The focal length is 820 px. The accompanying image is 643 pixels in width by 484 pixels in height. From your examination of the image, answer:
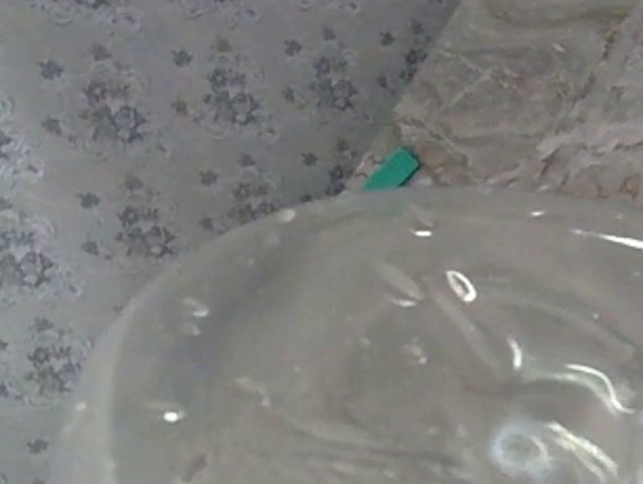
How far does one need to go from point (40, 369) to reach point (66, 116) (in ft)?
0.581

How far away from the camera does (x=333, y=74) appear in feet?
2.190

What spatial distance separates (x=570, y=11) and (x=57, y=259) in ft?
1.281

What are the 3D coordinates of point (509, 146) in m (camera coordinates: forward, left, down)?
(0.543, -0.125, -0.063)

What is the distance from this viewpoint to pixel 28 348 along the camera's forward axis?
23.61 inches

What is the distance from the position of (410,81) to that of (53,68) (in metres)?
0.285

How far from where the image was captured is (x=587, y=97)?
51.5 centimetres

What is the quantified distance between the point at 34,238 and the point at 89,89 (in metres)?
0.105

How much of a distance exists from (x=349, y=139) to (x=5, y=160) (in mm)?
260

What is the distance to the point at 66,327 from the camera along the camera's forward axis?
24.04 inches

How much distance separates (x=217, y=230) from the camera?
0.653m

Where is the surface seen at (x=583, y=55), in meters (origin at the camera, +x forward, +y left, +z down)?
(0.537, -0.172, -0.123)

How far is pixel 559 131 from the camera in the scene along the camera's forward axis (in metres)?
0.520

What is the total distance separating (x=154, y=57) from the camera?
592 millimetres

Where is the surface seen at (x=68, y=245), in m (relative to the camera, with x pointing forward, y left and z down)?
(0.596, 0.170, 0.004)

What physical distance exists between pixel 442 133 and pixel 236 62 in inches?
6.18

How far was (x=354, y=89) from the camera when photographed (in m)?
0.682

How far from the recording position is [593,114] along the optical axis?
506 millimetres
